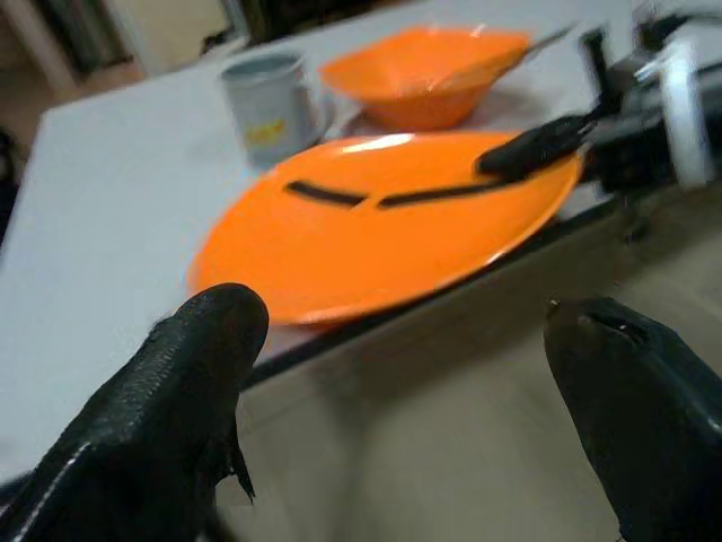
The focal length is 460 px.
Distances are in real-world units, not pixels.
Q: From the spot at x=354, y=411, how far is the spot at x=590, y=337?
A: 85.9 cm
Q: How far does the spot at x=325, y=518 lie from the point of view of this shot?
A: 81.4 cm
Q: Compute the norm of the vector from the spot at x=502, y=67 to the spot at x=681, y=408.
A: 39.2 cm
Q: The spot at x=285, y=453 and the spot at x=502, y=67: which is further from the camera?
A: the spot at x=285, y=453
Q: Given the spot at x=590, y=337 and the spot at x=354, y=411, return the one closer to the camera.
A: the spot at x=590, y=337
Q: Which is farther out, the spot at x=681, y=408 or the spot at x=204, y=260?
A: the spot at x=204, y=260
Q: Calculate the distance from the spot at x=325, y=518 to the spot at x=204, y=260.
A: 69.0 cm
